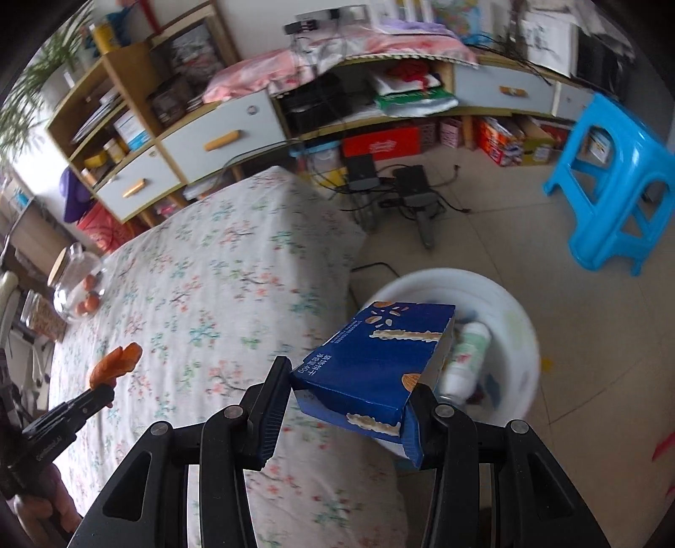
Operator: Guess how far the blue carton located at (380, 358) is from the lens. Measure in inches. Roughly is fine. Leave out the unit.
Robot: 4
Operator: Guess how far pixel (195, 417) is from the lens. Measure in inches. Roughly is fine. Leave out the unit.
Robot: 9
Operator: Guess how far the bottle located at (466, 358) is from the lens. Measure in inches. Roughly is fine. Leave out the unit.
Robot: 9
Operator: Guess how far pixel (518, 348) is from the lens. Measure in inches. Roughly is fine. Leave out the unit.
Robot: 9
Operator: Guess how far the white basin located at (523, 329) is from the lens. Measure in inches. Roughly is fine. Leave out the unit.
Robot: 8
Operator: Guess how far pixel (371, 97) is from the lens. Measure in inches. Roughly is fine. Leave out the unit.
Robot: 27
